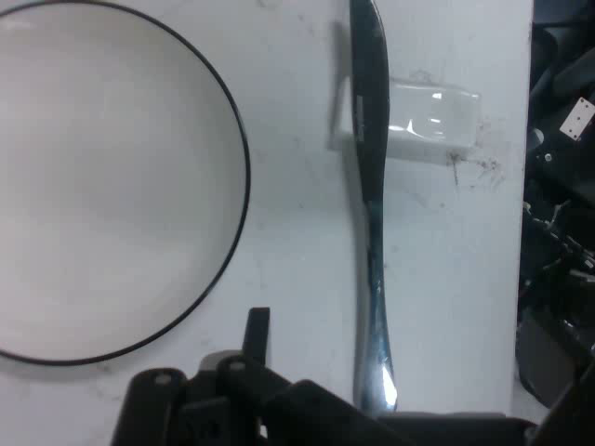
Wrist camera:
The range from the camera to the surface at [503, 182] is 296 mm.
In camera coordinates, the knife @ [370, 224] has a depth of 292 mm.
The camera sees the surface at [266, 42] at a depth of 300 mm.
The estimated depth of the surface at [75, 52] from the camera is 294 mm.
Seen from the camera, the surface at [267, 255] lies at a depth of 293 mm.
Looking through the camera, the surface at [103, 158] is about 294 mm away.
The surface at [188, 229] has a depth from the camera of 291 mm.
